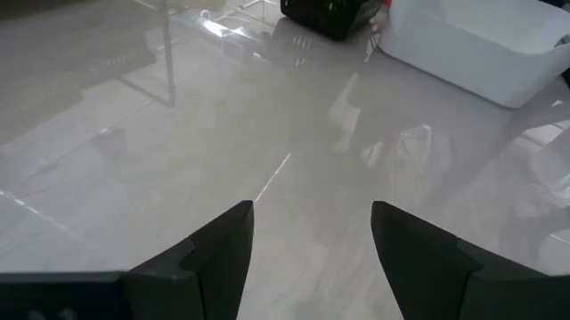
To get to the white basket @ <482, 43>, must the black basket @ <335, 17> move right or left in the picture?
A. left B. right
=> B
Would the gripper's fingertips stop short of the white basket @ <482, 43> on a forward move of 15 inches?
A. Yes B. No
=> B
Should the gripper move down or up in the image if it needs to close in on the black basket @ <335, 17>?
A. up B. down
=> A
